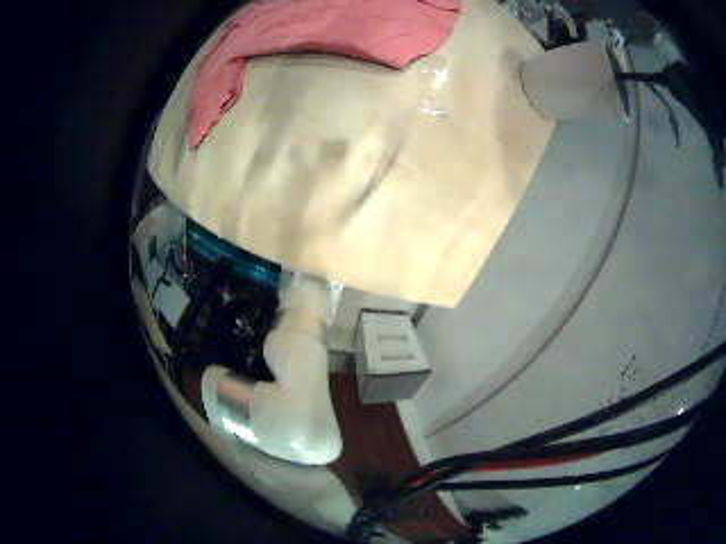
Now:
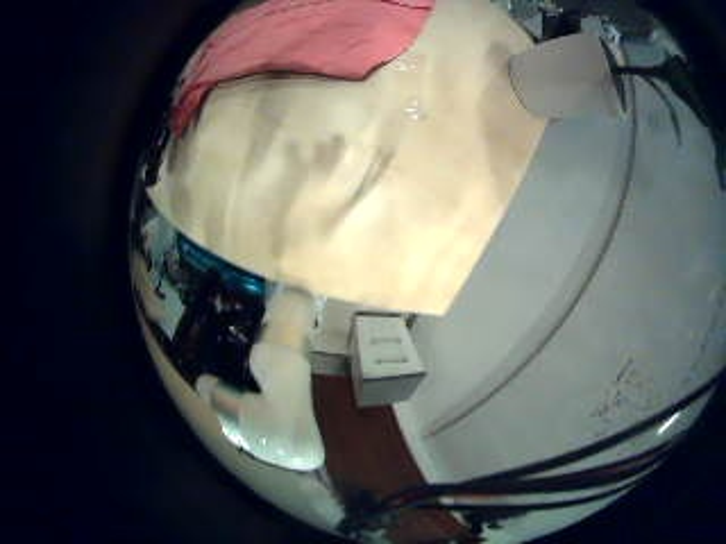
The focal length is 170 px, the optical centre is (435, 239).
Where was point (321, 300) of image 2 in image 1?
[336, 288]
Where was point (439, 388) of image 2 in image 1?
[441, 387]
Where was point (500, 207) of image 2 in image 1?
[511, 204]
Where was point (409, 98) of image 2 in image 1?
[430, 97]
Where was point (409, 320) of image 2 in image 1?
[415, 318]
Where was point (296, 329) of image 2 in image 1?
[313, 315]
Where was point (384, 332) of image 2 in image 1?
[390, 329]
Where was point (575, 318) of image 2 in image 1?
[579, 317]
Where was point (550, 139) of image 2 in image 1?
[557, 141]
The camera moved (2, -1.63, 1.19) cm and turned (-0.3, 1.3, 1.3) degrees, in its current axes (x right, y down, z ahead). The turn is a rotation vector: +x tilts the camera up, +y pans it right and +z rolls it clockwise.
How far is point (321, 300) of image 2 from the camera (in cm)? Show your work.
Same point in image 1: (336, 288)
Lens distortion: too large to triangulate
Depth: about 30.2 cm
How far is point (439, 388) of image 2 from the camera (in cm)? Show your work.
Same point in image 1: (441, 387)
Lens distortion: too large to triangulate
Depth: about 89.1 cm
